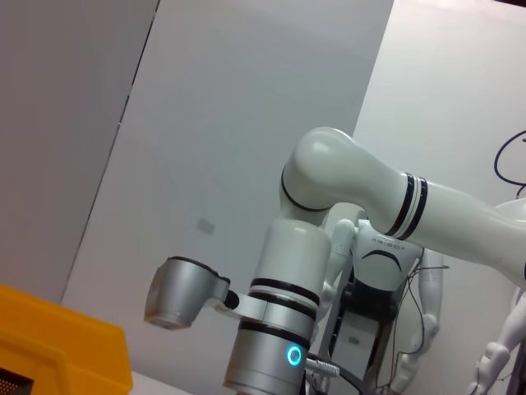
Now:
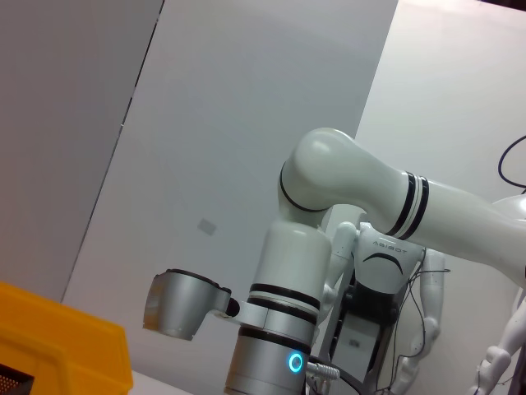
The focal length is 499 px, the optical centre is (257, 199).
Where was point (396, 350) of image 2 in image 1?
[395, 347]
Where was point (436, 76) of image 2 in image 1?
[434, 72]
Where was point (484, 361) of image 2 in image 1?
[483, 357]
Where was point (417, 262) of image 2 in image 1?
[416, 258]
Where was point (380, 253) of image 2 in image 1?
[378, 250]
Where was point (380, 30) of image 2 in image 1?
[377, 27]
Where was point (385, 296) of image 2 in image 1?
[384, 293]
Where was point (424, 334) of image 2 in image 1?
[423, 331]
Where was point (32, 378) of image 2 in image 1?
[31, 381]
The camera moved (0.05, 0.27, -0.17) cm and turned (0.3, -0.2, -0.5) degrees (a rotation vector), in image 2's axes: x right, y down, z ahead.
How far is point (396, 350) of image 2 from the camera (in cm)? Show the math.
Same point in image 1: (395, 347)
Lens distortion: small
Corrected for the turn = (395, 347) rotated by (-0.3, 0.2, 0.5) degrees = (396, 351)
Disparity in y = 351 − 350 = 1 px, too small to triangulate
Depth by eye ≈ 263.6 cm
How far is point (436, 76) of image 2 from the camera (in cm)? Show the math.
Same point in image 1: (434, 72)
Lens distortion: small
Corrected for the turn = (434, 72) rotated by (-0.3, 0.2, 0.5) degrees = (437, 76)
Disparity in x = 437 − 436 = 1 px, too small to triangulate
Depth by eye ≈ 265.3 cm
